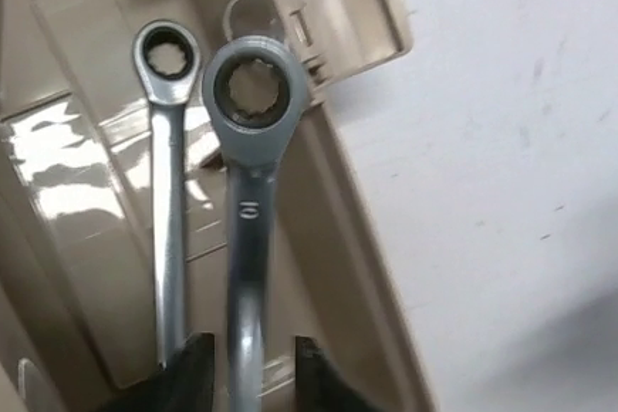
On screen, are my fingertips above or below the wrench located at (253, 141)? In the photo, the fingertips are below the wrench located at (253, 141).
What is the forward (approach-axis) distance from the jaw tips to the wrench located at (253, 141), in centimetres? Looks like 1.4 centimetres.
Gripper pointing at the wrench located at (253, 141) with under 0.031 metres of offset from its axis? No.
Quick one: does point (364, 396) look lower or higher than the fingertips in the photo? In the photo, point (364, 396) appears lower than the fingertips.
